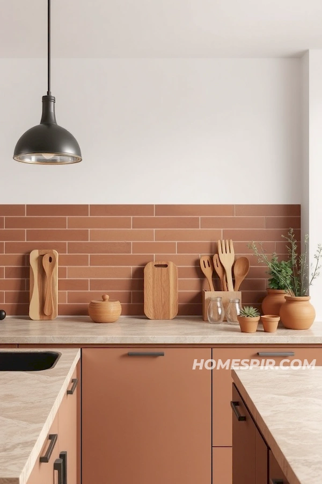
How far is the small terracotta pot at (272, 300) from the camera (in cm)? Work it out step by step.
Endpoints: (274, 289), (274, 315)
Actual size ≈ 16.6 cm
Size in pixels = 315 − 289 = 26 px
Focal length ≈ 460 px
Distance = focal length × actual size ÷ size in pixels = 460 × 16.6 ÷ 26 = 293.7 cm
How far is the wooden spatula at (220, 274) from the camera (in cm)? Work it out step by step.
Endpoints: (214, 254), (227, 291)
Actual size ≈ 26.1 cm
Size in pixels = √((227 − 214)² + (291 − 254)²) = 39 px
Distance = focal length × actual size ÷ size in pixels = 460 × 26.1 ÷ 39 = 307.8 cm
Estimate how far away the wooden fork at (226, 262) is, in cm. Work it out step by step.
Endpoints: (223, 239), (231, 291)
Actual size ≈ 35.7 cm
Size in pixels = √((231 − 223)² + (291 − 239)²) = 53 px
Distance = focal length × actual size ÷ size in pixels = 460 × 35.7 ÷ 53 = 309.8 cm
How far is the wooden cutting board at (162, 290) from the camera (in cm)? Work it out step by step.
Endpoints: (160, 261), (160, 320)
Actual size ≈ 39.2 cm
Size in pixels = 320 − 261 = 59 px
Distance = focal length × actual size ÷ size in pixels = 460 × 39.2 ÷ 59 = 305.6 cm
